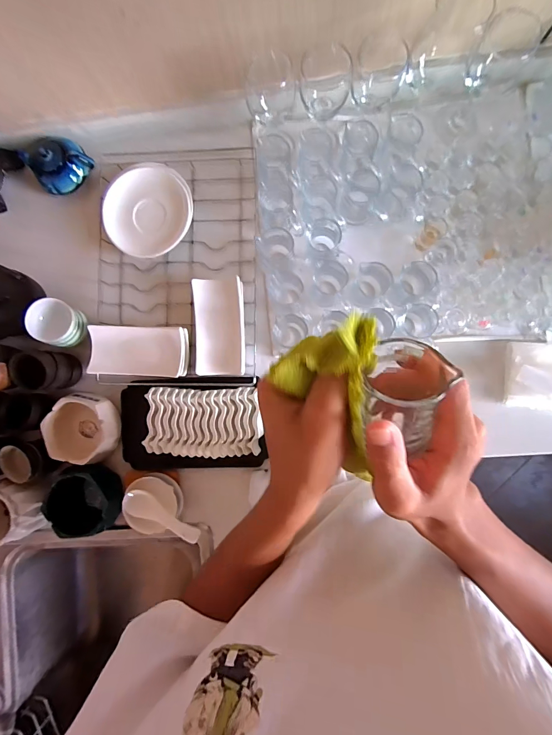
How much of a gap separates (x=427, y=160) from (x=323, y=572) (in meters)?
0.575

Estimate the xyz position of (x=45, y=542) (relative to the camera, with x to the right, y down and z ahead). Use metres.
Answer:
(-0.420, 0.320, 0.625)

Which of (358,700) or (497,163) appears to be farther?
(497,163)

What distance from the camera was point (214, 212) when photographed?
58.5cm

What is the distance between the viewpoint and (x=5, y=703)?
2.004ft

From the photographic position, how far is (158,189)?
1.822 feet

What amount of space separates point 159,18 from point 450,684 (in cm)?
73.6

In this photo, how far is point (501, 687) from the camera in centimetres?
19.4

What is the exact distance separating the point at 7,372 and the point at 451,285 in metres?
0.684

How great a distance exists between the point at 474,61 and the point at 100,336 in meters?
0.647

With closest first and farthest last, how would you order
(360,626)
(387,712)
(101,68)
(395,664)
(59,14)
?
(387,712)
(395,664)
(360,626)
(59,14)
(101,68)

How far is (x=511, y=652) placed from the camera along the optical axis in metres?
0.213

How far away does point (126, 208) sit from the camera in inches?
22.26

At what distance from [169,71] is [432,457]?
630 mm

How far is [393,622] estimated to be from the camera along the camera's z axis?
0.233 m

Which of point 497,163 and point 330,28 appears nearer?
point 330,28

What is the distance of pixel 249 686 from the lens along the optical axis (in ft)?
0.648

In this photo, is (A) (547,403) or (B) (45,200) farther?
(B) (45,200)

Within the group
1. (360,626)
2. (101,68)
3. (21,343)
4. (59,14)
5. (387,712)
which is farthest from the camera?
(21,343)

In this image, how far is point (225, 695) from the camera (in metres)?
0.193

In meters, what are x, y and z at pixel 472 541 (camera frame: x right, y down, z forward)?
(0.141, 0.124, 0.245)

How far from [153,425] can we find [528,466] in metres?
1.491

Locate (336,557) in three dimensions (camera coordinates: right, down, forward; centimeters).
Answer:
(4.9, 15.5, 27.9)
